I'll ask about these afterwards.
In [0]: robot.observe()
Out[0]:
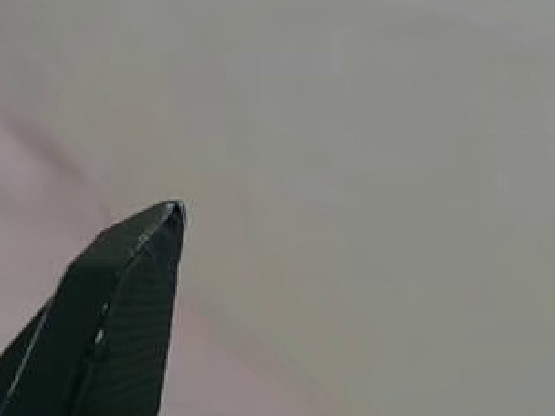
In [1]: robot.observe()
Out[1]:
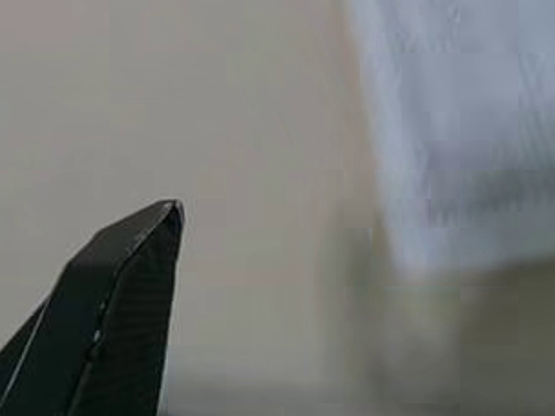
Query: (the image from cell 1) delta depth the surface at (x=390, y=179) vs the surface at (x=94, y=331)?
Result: about 0.190m
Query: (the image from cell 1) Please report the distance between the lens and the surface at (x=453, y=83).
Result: about 0.270m
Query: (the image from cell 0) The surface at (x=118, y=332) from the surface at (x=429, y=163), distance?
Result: about 0.368m
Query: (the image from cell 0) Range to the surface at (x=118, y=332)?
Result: about 0.086m
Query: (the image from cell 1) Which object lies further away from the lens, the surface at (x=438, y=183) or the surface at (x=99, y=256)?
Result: the surface at (x=438, y=183)
